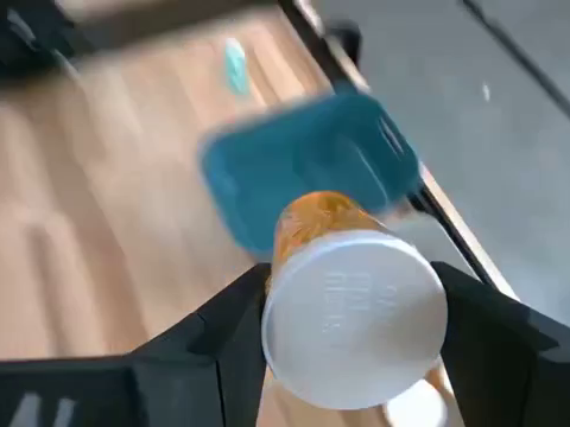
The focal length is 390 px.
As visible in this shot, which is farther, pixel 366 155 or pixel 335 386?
pixel 366 155

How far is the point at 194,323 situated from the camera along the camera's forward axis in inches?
2.82

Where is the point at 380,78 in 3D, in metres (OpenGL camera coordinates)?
(0.420, 0.590, -1.651)

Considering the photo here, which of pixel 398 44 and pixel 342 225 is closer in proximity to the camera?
pixel 342 225

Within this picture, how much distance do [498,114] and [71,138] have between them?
1627 mm

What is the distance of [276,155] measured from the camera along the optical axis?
459 millimetres

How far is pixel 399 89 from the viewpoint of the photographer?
63.97 inches

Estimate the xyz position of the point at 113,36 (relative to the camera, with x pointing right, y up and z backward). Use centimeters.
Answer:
(-23.6, 24.6, -55.1)

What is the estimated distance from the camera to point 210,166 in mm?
398

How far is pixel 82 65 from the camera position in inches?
21.34

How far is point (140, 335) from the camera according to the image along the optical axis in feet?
1.290

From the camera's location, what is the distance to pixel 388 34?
1769 millimetres

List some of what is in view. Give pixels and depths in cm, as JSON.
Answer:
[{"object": "medicine bottle", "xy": [346, 295], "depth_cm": 8.2}, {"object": "white round cap", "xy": [355, 320], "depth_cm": 8.4}]

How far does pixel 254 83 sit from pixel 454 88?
1.405 meters

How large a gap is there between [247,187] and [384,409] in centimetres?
27.5

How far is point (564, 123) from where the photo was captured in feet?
5.081

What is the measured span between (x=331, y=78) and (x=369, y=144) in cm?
13.7
